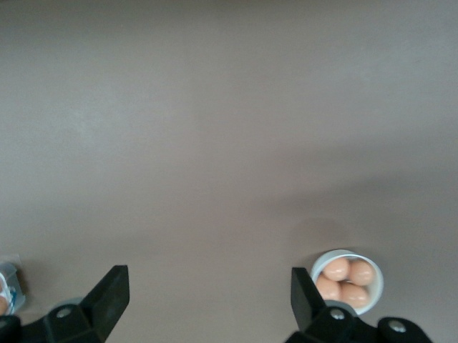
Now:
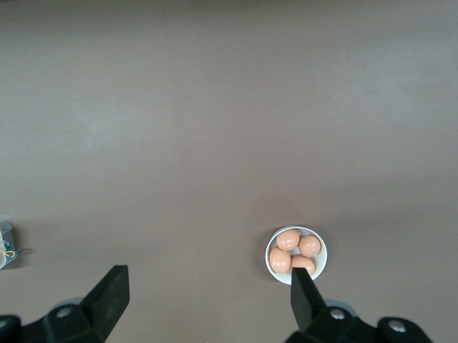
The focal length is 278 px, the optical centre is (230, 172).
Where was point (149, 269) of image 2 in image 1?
[177, 306]
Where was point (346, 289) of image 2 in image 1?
[399, 314]
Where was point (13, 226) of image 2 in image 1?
[18, 268]
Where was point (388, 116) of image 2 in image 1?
[447, 121]
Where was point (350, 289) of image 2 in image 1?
[403, 314]
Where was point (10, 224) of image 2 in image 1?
[14, 266]
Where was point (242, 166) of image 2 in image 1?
[280, 186]
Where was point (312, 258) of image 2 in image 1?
[364, 287]
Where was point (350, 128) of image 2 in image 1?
[403, 137]
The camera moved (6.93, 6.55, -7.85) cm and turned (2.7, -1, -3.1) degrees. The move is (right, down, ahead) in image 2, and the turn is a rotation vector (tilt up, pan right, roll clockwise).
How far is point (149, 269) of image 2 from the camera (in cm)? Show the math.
In image 1: (177, 306)
Lens distortion: small
With the camera's turn undone = (177, 306) rotated by (-2.7, 1, 3.1) degrees = (173, 319)
Shift in y = 319 - 269 = 50 px
Pixels from centre = 319 - 172 = 147 px
Depth = (focal length · move down - pixels from centre · move ahead) / shift = (278 · 6.55 - 147 · (-7.85)) / 50 = (1820.9 - (-1153.95)) / 50 = 2974.85 / 50 = 59.5 cm
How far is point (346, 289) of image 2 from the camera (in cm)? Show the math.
In image 1: (399, 314)
Lens distortion: small
With the camera's turn undone = (399, 314) rotated by (-2.7, 1, 3.1) degrees = (402, 342)
Shift in x = 402 - 346 = 56 px
Pixels from centre = 402 - 230 = 172 px
Depth = (focal length · move right - pixels from centre · move ahead) / shift = (278 · 6.93 - 172 · (-7.85)) / 56 = (1926.54 - (-1350.2)) / 56 = 3276.74 / 56 = 58.5 cm
